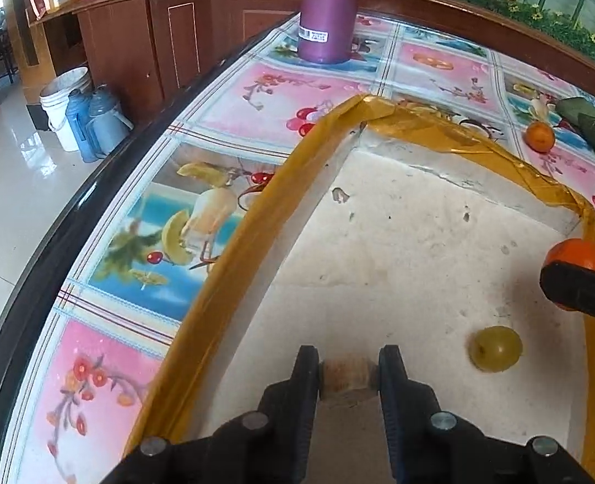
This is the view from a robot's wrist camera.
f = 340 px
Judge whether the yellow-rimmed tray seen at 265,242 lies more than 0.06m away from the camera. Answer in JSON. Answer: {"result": true}
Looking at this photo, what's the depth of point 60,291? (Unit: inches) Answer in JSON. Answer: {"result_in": 6.5}
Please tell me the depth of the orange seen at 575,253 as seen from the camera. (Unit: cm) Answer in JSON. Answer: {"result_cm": 11.6}
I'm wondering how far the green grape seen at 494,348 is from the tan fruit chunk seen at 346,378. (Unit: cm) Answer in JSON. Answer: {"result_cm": 7.9}
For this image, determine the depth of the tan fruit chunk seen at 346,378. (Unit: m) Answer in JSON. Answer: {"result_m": 0.106}
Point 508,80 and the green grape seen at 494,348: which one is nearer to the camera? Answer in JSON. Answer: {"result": "green grape seen at 494,348"}
